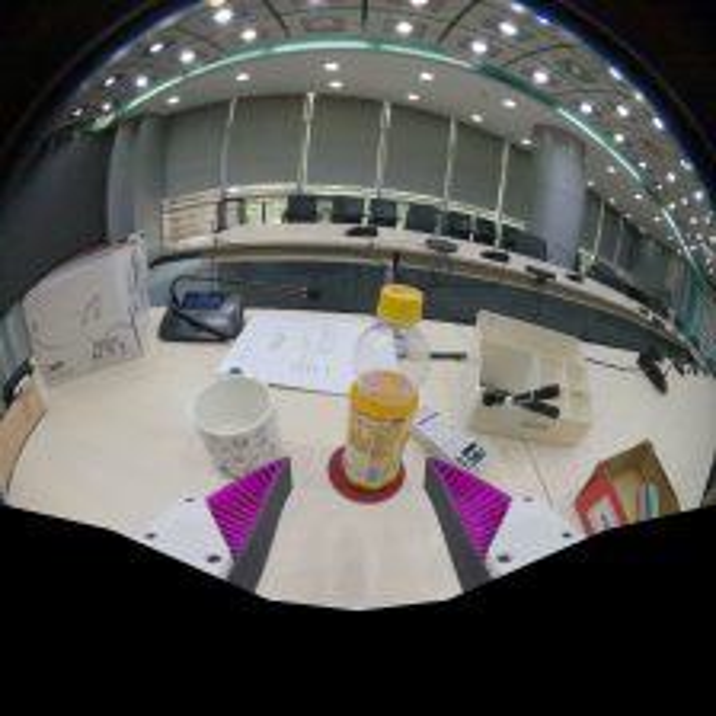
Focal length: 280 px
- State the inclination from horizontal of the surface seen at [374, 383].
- 86 deg
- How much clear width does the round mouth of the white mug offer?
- 88 mm
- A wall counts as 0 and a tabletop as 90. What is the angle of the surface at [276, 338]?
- 86 deg
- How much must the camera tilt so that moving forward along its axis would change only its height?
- 57 deg
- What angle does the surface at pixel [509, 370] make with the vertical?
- 1 deg
